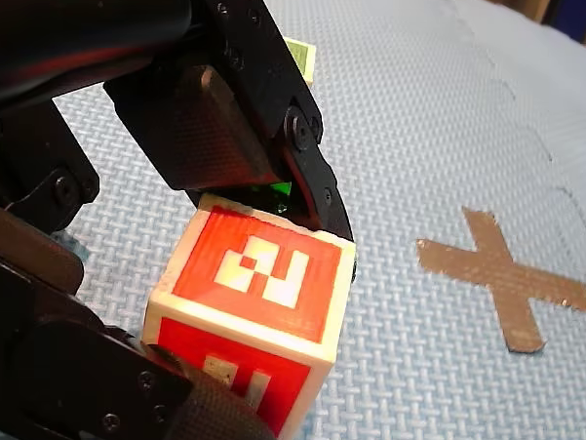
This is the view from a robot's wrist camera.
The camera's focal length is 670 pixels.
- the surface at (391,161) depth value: 28.4 cm
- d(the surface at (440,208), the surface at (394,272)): 5.3 cm
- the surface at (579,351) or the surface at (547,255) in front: the surface at (579,351)
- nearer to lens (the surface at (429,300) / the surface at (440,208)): the surface at (429,300)
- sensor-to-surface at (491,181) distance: 29.6 cm
